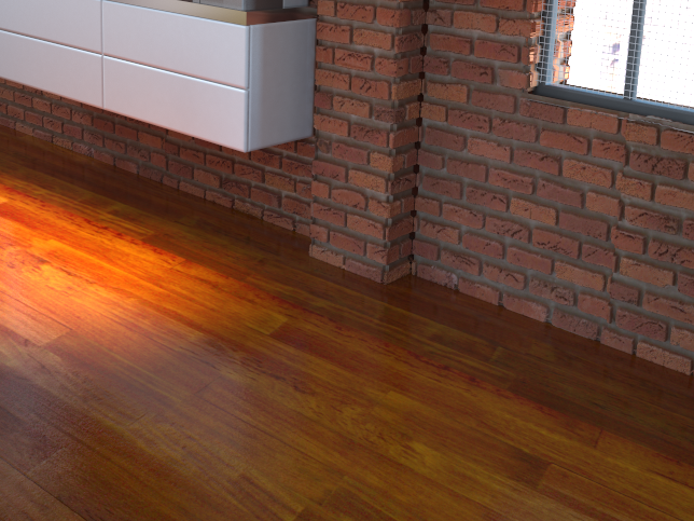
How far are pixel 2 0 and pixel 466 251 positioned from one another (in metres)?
2.33

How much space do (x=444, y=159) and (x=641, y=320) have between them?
0.79 meters

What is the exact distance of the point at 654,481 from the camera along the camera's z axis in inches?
88.0

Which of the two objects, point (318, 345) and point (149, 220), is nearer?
point (318, 345)

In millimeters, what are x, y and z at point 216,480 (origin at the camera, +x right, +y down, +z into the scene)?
(-285, 472, 2192)

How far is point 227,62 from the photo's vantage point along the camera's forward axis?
3.13 metres

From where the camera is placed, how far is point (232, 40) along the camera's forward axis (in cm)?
309

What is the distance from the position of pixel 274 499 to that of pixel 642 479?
0.83 m

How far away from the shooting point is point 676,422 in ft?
8.10

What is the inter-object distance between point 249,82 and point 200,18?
0.97 ft

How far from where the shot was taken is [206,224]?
3.66 meters

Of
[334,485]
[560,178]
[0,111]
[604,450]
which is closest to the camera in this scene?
[334,485]

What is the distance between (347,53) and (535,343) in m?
1.08

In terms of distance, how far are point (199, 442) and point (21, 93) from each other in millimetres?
3010

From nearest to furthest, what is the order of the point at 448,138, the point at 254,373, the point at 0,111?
the point at 254,373, the point at 448,138, the point at 0,111

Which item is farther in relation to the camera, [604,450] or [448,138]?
[448,138]

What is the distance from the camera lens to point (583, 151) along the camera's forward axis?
2714 millimetres

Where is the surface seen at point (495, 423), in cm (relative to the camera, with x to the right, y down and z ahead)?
(37, 40, 244)

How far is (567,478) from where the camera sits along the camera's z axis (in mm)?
2237

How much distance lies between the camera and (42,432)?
2.34 m

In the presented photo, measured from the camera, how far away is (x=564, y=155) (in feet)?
9.11

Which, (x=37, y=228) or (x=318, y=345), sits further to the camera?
(x=37, y=228)

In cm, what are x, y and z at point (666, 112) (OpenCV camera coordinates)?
(89, -41, 259)
